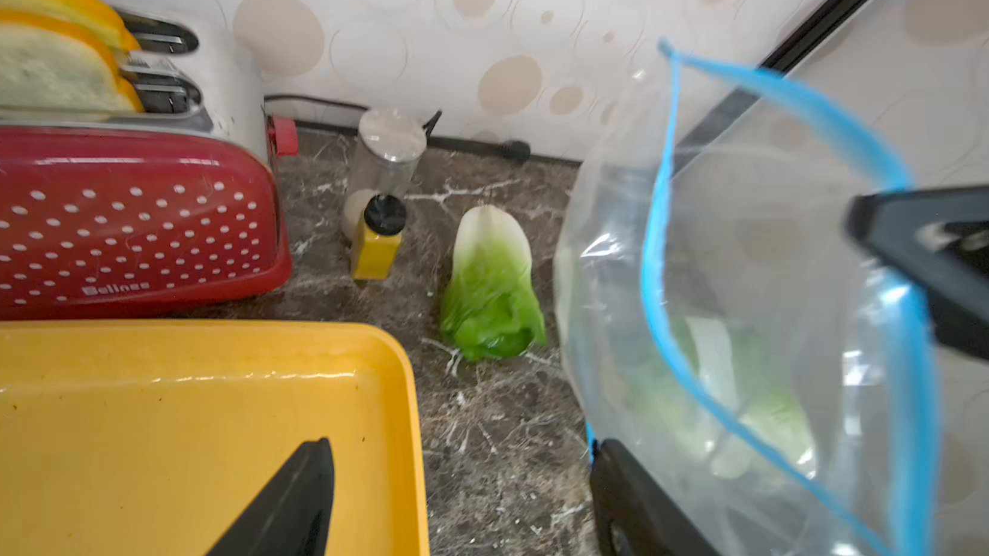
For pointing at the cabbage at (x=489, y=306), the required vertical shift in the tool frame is down.
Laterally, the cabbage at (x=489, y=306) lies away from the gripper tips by 3.4 cm right.
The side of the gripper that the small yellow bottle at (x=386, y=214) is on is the left.
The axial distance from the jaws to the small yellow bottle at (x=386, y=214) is 31.1 cm.
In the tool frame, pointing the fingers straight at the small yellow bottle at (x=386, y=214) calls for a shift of 7.4 cm left and 7.9 cm down.
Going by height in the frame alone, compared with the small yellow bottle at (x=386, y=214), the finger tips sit lower.
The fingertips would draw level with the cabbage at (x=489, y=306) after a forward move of 29.9 cm.
